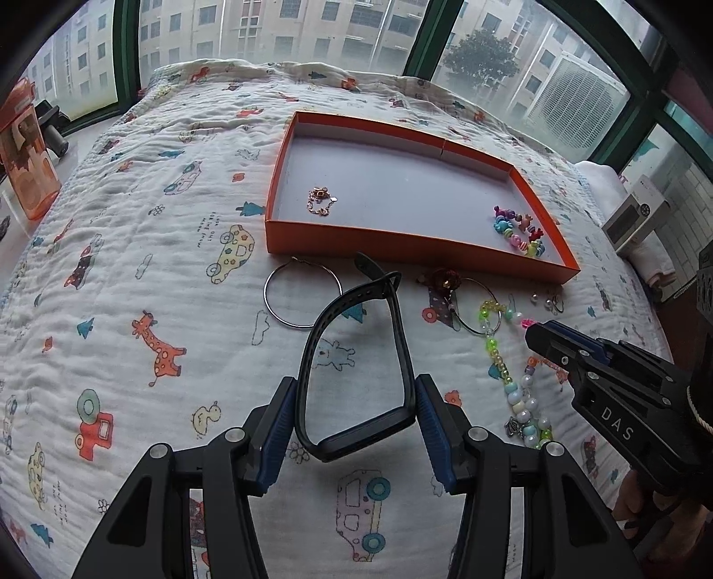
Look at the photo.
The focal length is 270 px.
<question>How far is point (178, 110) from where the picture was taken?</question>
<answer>26cm</answer>
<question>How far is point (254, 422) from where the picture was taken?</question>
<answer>9cm</answer>
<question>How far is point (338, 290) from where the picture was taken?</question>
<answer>17cm</answer>
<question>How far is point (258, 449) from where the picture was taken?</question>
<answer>7cm</answer>
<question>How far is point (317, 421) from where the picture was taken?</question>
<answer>13cm</answer>
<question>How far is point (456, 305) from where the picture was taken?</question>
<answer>19cm</answer>
